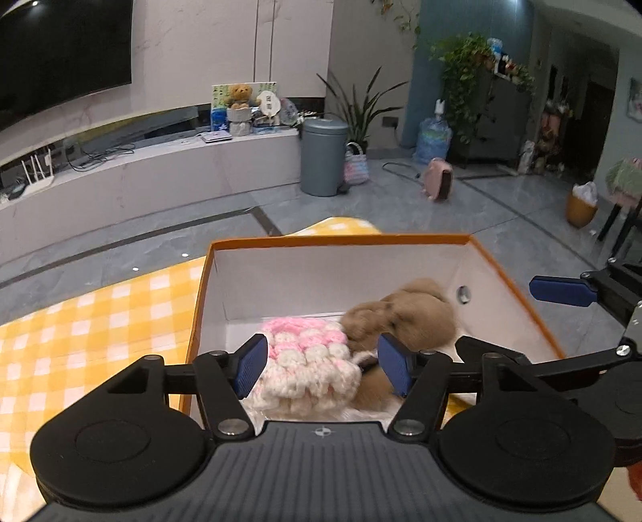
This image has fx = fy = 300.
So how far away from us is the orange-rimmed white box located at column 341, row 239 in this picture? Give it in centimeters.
30 cm
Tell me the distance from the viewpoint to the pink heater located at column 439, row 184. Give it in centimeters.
161 cm
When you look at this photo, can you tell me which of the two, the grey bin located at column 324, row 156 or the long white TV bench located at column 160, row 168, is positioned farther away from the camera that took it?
the grey bin
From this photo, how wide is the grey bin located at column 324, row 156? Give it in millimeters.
245 mm
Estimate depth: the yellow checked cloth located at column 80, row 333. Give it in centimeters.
29 cm
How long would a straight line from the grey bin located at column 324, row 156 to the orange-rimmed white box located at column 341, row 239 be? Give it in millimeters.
1314 mm
